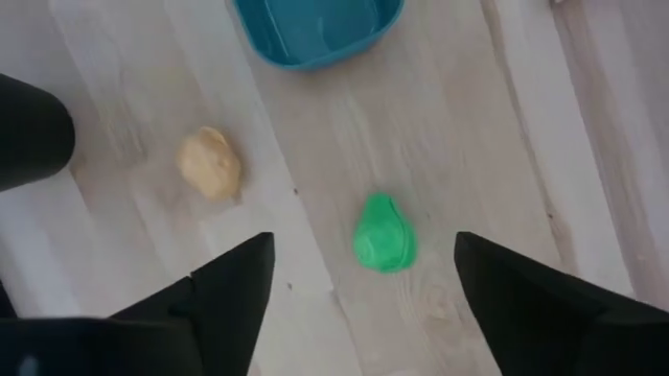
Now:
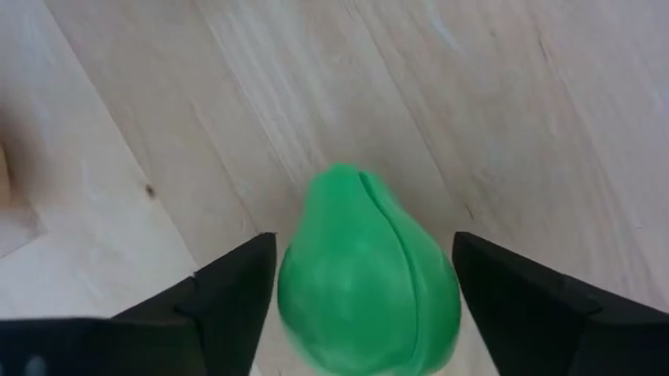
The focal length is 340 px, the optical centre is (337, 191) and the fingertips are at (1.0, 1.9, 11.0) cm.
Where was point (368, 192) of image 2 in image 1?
[392, 210]
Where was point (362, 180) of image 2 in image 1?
[390, 204]
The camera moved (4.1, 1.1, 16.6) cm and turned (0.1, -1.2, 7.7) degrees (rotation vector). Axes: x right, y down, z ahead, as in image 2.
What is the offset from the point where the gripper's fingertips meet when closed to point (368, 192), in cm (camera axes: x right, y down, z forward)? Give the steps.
Same point in image 1: (392, 210)
Lens distortion: small
Without the rotation = (392, 210) rotated by (-0.1, 1.2, -7.7) degrees = (401, 203)
Disparity in x = 401 - 368 = 33 px
Pixels from centre = 401 - 337 = 64 px
Depth = (focal length · move right - pixels from centre · move ahead) / disparity = (340 · 4.1 - 64 · 16.6) / 33 = (1394 - 1062.4) / 33 = 331.6 / 33 = 10.0 cm
Right of the camera = (x - centre x) · depth / focal length = (368 - 337) · 10.0 / 340 = 0.9 cm
Down from the camera = (y - centre y) · depth / focal length = (192 - 191) · 10.0 / 340 = 0.0 cm
Offset = (right, down, depth) - fingertips = (0.9, 0.0, 10.0) - (1.0, 1.9, 11.0) = (-0.1, -1.9, -1.0) cm
Is that point where the fingertips would close? no
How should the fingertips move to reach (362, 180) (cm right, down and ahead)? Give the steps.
Same point in image 1: (390, 204)
Lens distortion: small
Without the rotation = (390, 204) rotated by (-0.1, 1.2, -7.7) degrees = (399, 197)
Disparity in x = 399 - 362 = 37 px
Pixels from centre = 399 - 337 = 62 px
Depth = (focal length · move right - pixels from centre · move ahead) / disparity = (340 · 4.1 - 62 · 16.6) / 37 = (1394 - 1029.2) / 37 = 364.8 / 37 = 9.9 cm
Right of the camera = (x - centre x) · depth / focal length = (362 - 337) · 9.9 / 340 = 0.7 cm
Down from the camera = (y - centre y) · depth / focal length = (180 - 191) · 9.9 / 340 = -0.3 cm
Offset = (right, down, depth) - fingertips = (0.7, -0.3, 9.9) - (1.0, 1.9, 11.0) = (-0.3, -2.2, -1.1) cm
Is that point where the fingertips would close? no
